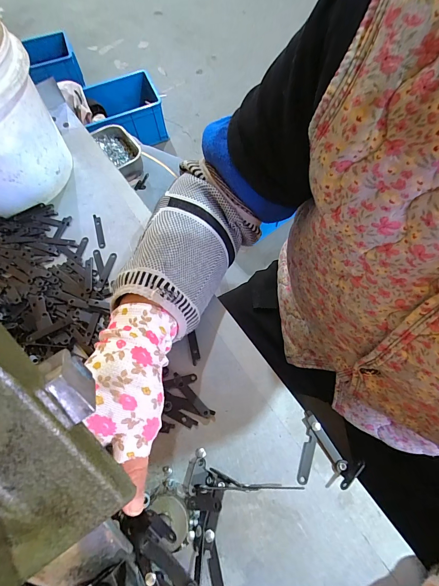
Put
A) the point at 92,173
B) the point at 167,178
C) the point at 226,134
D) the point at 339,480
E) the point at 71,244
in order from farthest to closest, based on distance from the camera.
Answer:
the point at 167,178 > the point at 92,173 > the point at 71,244 > the point at 226,134 > the point at 339,480

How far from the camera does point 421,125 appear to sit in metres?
0.163

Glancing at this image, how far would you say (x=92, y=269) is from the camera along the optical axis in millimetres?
365

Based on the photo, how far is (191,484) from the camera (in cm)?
26.0

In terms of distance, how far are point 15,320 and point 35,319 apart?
22 millimetres

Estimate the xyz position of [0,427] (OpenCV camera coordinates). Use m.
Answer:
(-0.066, 0.041, 0.091)

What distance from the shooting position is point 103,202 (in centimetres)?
40.9

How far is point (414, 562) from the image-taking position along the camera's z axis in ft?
0.772

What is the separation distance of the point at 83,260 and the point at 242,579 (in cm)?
35.3

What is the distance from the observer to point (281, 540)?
246mm

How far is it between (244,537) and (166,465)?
0.281 ft

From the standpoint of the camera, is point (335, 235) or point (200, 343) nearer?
point (335, 235)

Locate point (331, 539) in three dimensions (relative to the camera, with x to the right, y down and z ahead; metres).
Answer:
(0.091, 0.202, 0.245)

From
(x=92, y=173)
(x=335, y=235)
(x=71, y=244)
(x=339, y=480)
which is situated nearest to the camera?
(x=335, y=235)

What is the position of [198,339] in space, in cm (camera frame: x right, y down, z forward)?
(-2.3, 5.0, 31.9)

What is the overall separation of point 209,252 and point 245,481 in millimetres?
209

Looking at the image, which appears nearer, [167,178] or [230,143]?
[230,143]

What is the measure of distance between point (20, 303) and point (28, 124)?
207 millimetres

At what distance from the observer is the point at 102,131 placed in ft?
2.604

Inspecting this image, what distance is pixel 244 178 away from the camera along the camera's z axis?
279 mm

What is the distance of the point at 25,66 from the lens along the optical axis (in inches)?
12.69

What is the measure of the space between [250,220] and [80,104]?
164.4 centimetres

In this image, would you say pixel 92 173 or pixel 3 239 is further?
pixel 92 173
